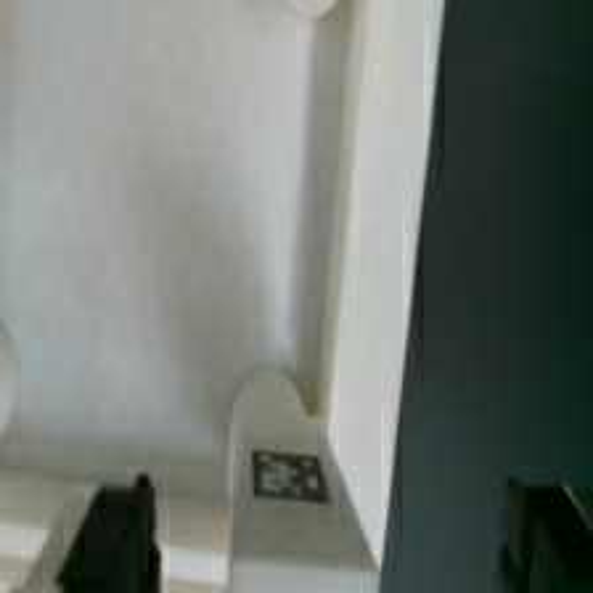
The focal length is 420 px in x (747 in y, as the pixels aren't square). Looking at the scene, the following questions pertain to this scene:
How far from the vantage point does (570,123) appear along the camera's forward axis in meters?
0.191

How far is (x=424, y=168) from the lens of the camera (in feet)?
0.499

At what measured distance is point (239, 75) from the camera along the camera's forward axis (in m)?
0.163

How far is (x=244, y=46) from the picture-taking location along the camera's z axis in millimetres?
162

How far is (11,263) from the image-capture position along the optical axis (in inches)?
6.10

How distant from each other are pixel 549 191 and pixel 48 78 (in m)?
0.210

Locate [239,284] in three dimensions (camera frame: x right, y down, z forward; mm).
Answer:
(-25, -2, 170)

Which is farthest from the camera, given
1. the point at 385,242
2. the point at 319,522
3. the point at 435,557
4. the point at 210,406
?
the point at 435,557

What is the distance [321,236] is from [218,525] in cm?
7.7

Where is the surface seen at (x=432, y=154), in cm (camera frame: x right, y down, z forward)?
(5.7, -3.3, 18.2)

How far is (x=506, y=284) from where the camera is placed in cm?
19.3

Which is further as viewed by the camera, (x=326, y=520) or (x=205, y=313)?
(x=205, y=313)

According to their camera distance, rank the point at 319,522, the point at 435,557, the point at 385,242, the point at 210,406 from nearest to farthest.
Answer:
the point at 319,522 < the point at 385,242 < the point at 210,406 < the point at 435,557

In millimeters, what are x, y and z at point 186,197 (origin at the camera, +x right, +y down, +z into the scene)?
(-45, -21, 163)

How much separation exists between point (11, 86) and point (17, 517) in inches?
3.36

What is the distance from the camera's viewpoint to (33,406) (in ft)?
0.528

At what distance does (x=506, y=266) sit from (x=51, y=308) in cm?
19.2

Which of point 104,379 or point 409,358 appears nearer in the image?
point 104,379

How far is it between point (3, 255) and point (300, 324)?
0.369 feet

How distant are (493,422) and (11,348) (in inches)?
8.06

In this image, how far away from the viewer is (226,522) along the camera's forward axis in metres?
0.167

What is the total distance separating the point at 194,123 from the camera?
161 mm

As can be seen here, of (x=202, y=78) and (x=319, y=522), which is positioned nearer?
(x=319, y=522)
